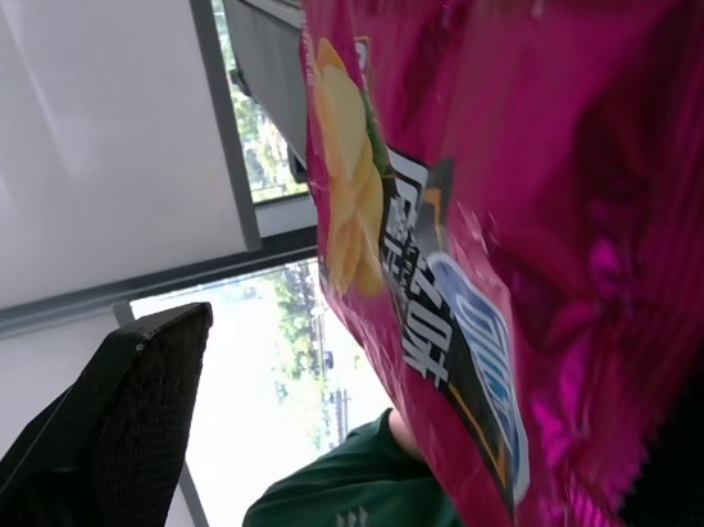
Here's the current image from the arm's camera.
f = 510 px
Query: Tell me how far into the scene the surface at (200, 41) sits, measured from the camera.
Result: Estimated at 69.4 cm.
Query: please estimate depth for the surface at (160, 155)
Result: The camera is 76.5 cm from the surface at (160, 155).
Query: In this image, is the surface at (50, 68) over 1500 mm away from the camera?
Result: Nope.
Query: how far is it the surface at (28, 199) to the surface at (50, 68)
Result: Just about 19.8 cm.
